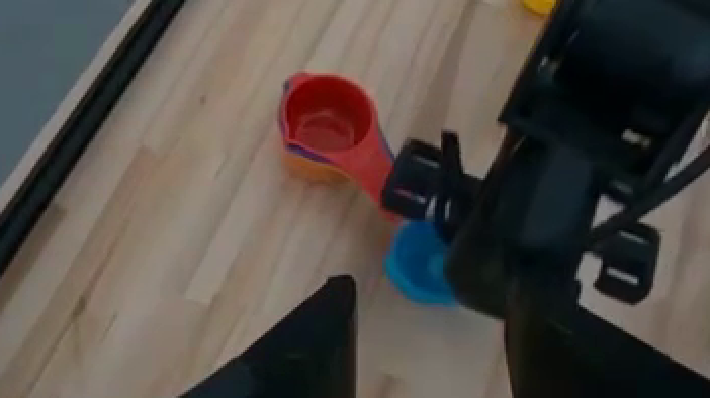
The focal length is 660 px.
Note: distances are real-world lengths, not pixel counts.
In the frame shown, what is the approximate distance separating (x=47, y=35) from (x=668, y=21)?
1550 millimetres

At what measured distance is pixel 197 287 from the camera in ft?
1.739

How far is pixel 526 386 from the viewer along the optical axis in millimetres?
95

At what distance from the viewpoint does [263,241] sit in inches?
21.73

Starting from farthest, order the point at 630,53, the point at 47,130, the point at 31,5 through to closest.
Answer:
the point at 31,5 → the point at 47,130 → the point at 630,53

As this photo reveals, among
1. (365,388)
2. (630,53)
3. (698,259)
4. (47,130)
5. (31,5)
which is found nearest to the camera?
(630,53)

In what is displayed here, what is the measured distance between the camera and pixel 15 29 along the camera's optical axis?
5.033ft

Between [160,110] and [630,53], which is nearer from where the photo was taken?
[630,53]

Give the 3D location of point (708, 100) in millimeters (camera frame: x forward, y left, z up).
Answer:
(285, -159, 44)

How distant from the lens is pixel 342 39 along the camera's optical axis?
2.105 feet

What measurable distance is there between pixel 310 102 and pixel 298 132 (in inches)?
1.12

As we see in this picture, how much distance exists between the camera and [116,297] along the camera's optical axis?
519 mm

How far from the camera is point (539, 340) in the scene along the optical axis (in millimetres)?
89

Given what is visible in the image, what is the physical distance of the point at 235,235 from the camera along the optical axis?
55.1 cm

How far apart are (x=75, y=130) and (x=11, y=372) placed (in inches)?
7.85

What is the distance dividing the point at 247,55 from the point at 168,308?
9.70 inches

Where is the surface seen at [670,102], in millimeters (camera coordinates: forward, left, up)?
(284, -140, 43)

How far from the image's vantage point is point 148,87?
593 millimetres

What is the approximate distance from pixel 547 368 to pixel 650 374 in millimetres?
18

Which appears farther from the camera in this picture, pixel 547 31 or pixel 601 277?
pixel 601 277

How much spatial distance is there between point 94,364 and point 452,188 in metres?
0.298

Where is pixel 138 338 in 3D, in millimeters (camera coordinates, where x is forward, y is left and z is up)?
(509, 166, -107)

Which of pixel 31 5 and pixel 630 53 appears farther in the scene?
pixel 31 5
